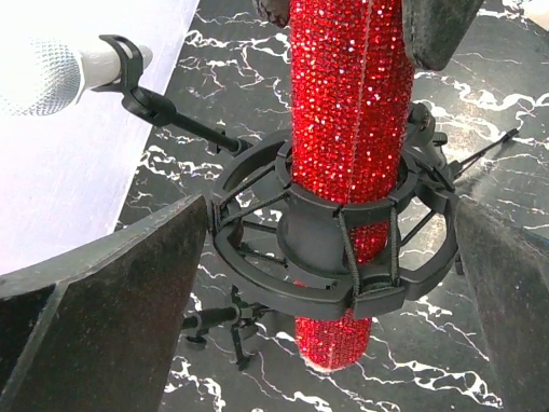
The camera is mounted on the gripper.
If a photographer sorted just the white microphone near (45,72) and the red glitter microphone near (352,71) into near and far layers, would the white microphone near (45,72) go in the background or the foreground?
The background

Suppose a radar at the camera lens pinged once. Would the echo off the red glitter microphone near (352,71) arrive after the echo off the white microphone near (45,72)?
No

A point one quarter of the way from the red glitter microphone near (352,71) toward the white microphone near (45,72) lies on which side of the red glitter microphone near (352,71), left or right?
Left

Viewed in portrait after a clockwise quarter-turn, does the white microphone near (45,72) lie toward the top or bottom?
Top

